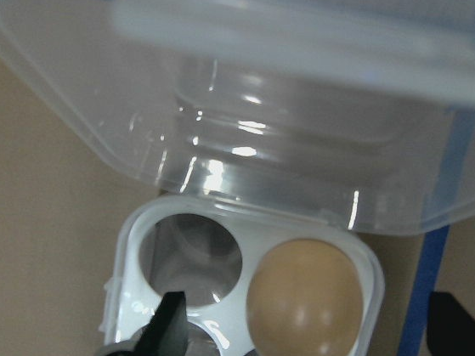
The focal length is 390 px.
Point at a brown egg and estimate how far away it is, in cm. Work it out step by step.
Pixel: (304, 305)
Opposite edges: (245, 308), (363, 308)
Size in pixels = 363 - 245 = 118 px
True size ≈ 4.0 cm
Distance from the camera = focal length · true size / size in pixels = 390 · 4.0 / 118 = 13.2 cm
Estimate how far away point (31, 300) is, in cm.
19.8
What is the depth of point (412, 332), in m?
0.194
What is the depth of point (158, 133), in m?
0.178
